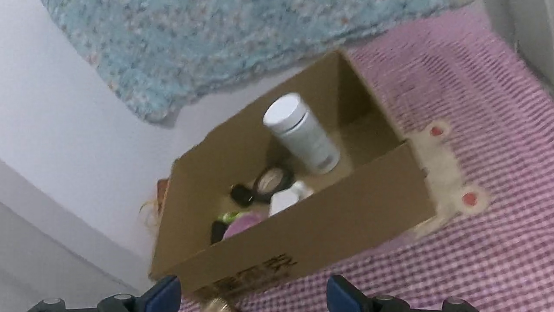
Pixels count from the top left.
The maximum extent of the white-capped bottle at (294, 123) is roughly eleven centimetres.
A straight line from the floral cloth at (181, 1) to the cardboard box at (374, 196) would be ninety-one centimetres long.
